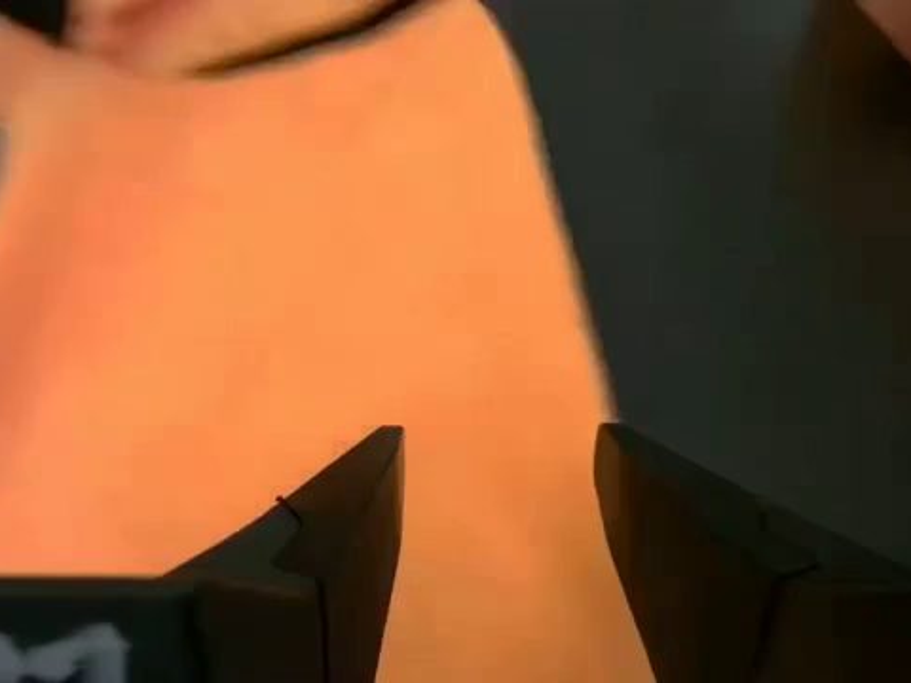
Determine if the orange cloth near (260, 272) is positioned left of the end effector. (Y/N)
Y
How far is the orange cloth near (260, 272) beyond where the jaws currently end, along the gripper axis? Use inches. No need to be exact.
The orange cloth near (260, 272): 4 in.
